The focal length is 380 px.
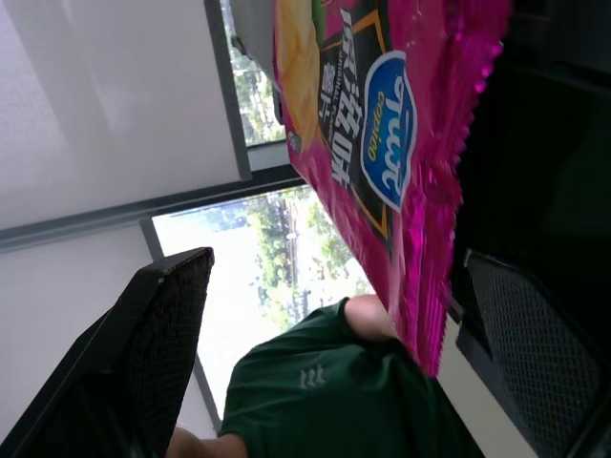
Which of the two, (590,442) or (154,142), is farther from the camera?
(154,142)

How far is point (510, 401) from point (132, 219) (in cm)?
95.3

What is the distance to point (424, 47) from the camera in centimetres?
7.1

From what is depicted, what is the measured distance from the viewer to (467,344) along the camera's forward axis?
0.111m

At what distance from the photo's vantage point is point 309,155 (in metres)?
0.190

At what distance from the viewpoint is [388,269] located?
120 mm

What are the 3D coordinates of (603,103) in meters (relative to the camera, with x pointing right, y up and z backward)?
(0.052, 0.022, -0.065)

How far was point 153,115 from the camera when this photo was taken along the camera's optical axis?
2.574ft

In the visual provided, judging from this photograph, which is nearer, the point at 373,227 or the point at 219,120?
the point at 373,227

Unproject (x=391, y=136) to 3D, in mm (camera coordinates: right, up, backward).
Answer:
(24, 26, -101)

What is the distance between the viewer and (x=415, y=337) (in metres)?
0.106

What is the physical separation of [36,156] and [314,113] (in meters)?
0.842

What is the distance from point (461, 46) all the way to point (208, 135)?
0.828m

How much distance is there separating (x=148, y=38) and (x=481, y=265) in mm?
789

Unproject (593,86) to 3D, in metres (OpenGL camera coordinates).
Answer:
(0.051, 0.026, -0.065)

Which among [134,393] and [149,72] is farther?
[149,72]

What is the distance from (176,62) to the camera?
2.409 ft

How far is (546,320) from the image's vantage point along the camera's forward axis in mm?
69

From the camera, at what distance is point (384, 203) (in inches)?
4.54

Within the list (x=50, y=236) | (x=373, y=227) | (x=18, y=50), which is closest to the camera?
(x=373, y=227)

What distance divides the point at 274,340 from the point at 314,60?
651 millimetres

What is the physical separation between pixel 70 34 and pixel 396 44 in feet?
2.617

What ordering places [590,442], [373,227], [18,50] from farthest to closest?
[18,50] → [373,227] → [590,442]
